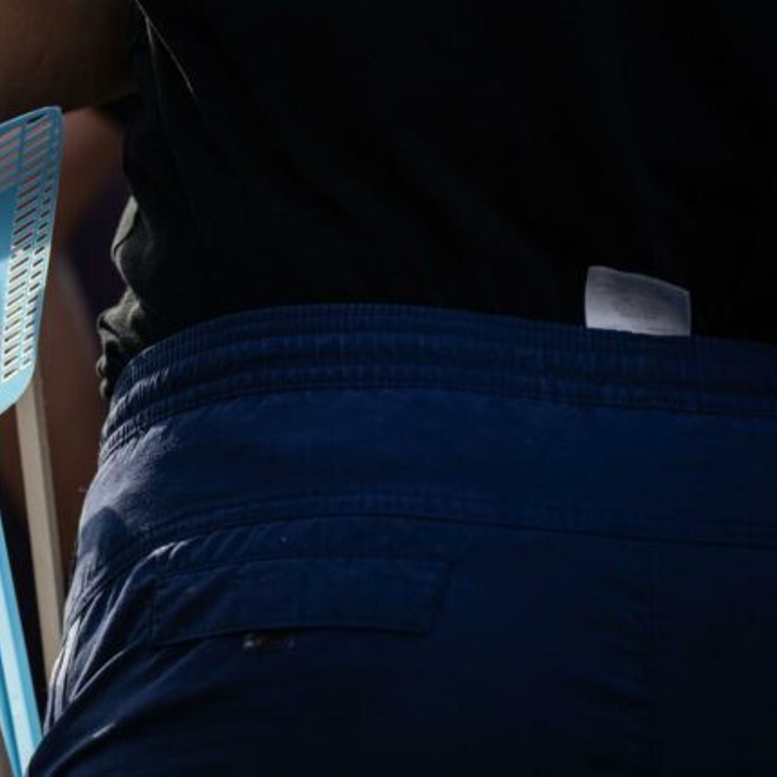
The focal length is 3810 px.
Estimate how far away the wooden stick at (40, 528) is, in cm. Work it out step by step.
Edge pixels: (26, 390), (57, 661)
Actual size ≈ 10.0 cm
Apparent size = √((57 - 26)² + (661 - 390)²) = 273 px
Depth = focal length × actual size / apparent size = 3810 × 10.0 / 273 = 139.6 cm
